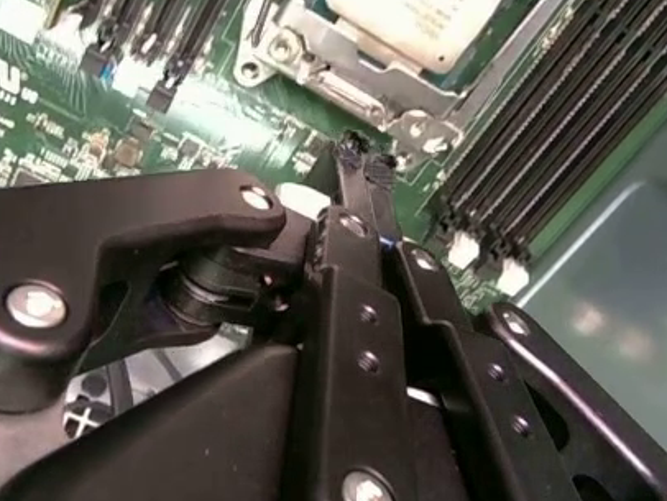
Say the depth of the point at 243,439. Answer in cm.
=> 7.2 cm
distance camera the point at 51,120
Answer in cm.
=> 20.0 cm
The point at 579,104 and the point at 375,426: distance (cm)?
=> 15.6 cm
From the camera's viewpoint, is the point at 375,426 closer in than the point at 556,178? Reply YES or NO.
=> YES
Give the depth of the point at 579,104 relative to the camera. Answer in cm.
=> 19.9 cm
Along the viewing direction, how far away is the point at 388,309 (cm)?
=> 10.1 cm
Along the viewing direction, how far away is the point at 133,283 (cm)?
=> 9.6 cm
